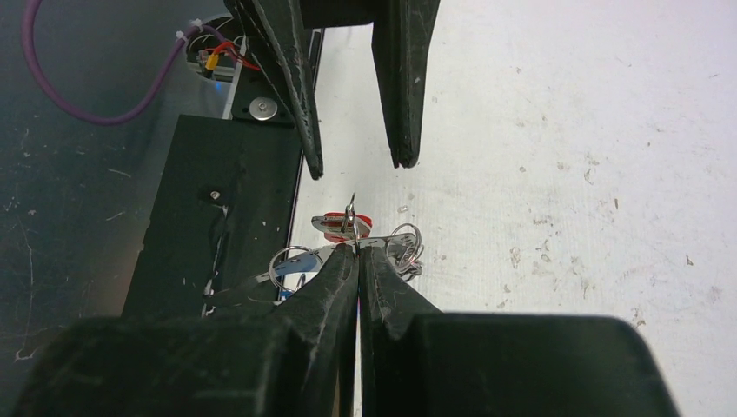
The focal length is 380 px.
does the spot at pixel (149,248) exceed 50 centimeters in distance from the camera Nope.
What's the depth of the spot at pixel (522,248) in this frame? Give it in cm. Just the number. 38.5
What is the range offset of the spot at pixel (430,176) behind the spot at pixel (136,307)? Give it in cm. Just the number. 7.2
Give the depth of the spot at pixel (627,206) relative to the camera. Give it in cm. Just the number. 41.3
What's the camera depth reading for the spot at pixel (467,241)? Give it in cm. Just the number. 38.3
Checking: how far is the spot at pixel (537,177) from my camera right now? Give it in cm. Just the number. 41.5
